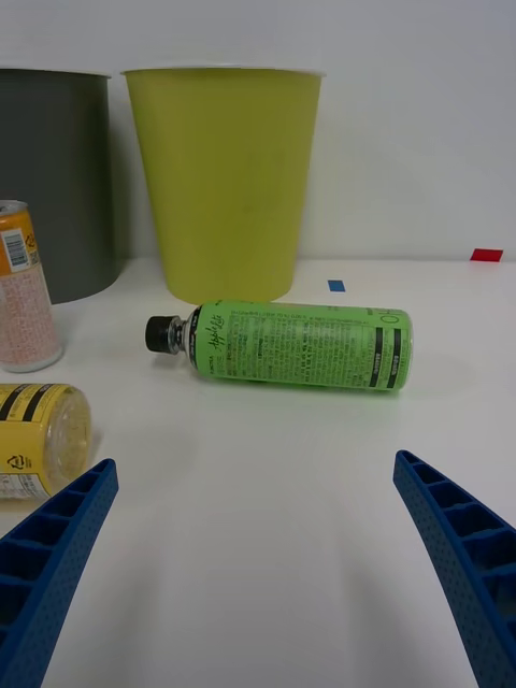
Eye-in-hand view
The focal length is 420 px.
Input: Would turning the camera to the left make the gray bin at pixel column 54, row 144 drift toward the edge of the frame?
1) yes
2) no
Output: 2) no
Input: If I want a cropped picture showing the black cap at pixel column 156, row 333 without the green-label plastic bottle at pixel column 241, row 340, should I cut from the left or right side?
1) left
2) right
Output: 2) right
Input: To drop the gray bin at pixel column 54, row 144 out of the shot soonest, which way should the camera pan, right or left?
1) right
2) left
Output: 1) right
